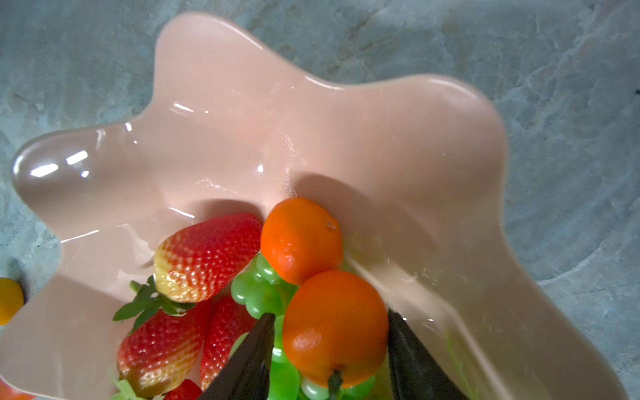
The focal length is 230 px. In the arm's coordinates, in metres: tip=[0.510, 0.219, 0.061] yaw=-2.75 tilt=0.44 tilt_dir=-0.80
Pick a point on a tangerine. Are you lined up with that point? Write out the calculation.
Tangerine: pixel (333, 346)
Going straight down, the gripper lands at: (327, 326)
Offset right in the image ≈ 0.005 m
Offset up in the image ≈ 0.003 m
Image right, in the arm's axes = (cos(yaw), sin(yaw)) = (cos(-2.75), sin(-2.75)) = (-0.924, -0.382)
Image up, in the arm's axes = (-sin(yaw), cos(yaw)) = (0.382, -0.924)
Move = offset right * image right + offset up * image up = 0.005 * (-0.924, -0.382) + 0.003 * (0.382, -0.924) = (-0.003, -0.005) m
Goal = tip + move = (0.510, 0.219) + (-0.003, -0.005) = (0.507, 0.214) m
Length of the move = sqrt((-0.003)^2 + (-0.005)^2) = 0.006 m
Lined up (within 0.02 m)? 0.006 < 0.02, so yes
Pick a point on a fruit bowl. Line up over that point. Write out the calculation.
Fruit bowl: pixel (243, 103)
Going straight down, the gripper lands at: (327, 326)
Offset right in the image ≈ -0.037 m
Offset up in the image ≈ 0.088 m
Image right, in the arm's axes = (cos(yaw), sin(yaw)) = (cos(-2.75), sin(-2.75)) = (-0.924, -0.382)
Image up, in the arm's axes = (-sin(yaw), cos(yaw)) = (0.382, -0.924)
Move = offset right * image right + offset up * image up = -0.037 * (-0.924, -0.382) + 0.088 * (0.382, -0.924) = (0.068, -0.067) m
Goal = tip + move = (0.510, 0.219) + (0.068, -0.067) = (0.578, 0.152) m
Length of the move = sqrt(0.068^2 + (-0.067)^2) = 0.095 m
Lined up before moving (within 0.02 m)? 0.095 >= 0.02, so no
